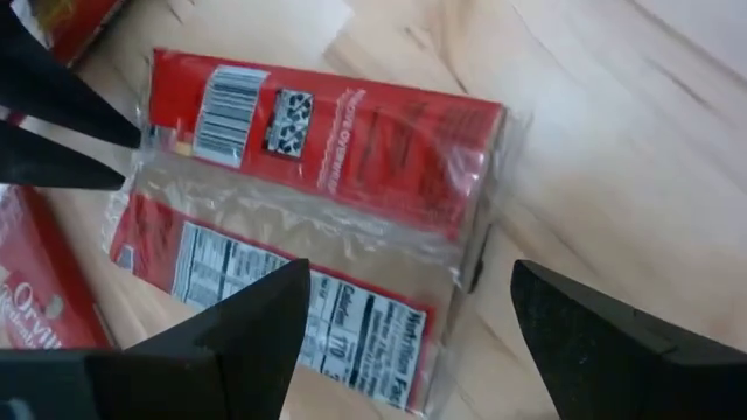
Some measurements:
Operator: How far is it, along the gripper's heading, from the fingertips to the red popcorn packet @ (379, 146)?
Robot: 0.9 inches
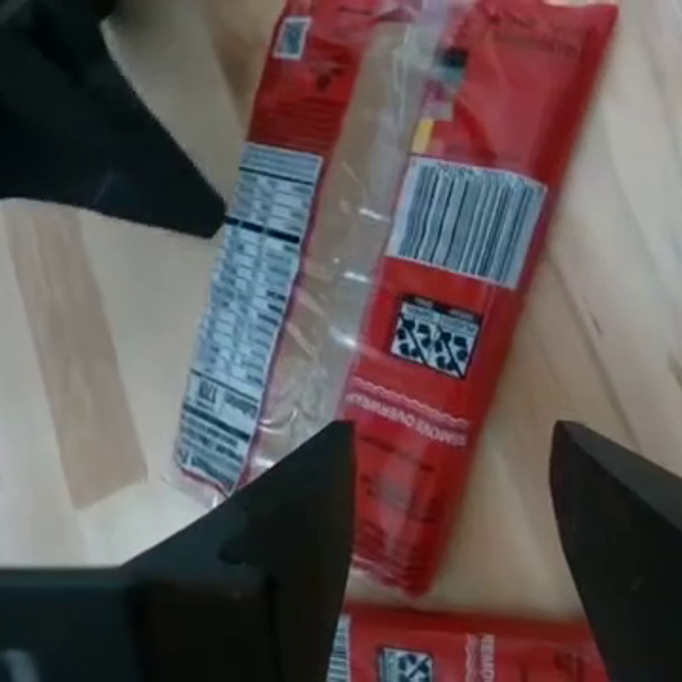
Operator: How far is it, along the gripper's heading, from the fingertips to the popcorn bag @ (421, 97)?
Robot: 3.3 inches
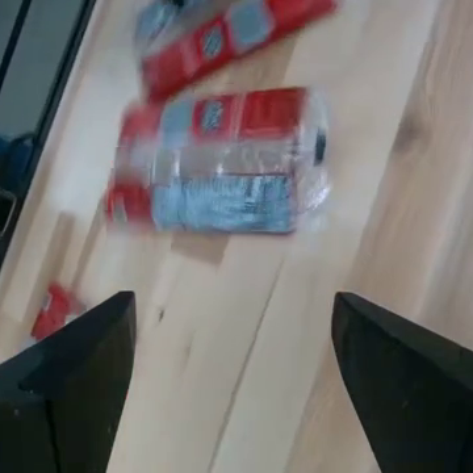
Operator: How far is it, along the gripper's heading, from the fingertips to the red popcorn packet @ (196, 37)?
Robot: 12.0 inches
